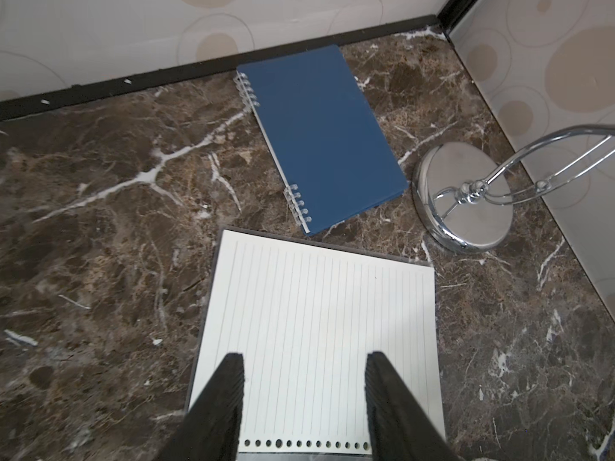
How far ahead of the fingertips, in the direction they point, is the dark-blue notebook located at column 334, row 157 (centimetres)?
28 cm.
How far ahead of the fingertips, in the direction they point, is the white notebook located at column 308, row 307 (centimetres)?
16 cm.
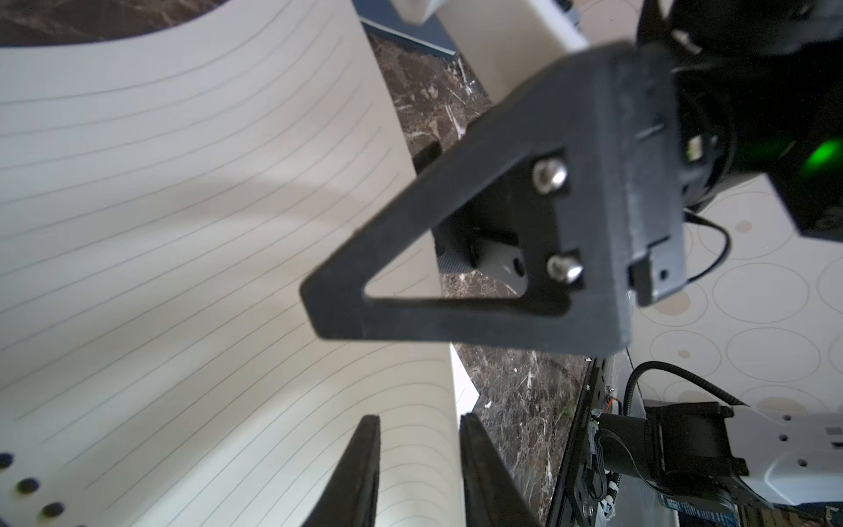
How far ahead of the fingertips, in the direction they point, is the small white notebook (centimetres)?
8 cm.
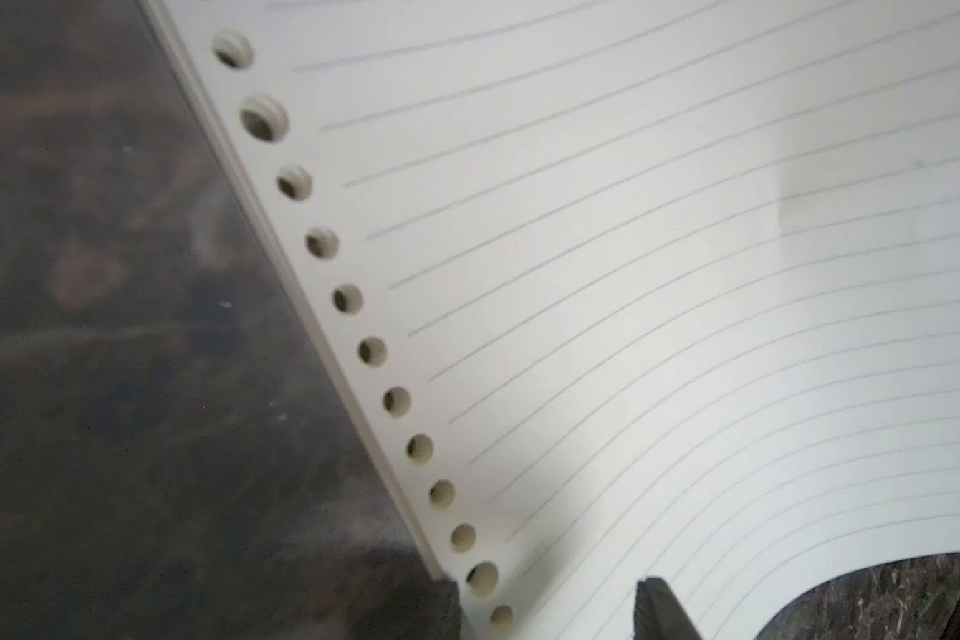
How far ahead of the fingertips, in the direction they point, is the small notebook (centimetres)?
6 cm.
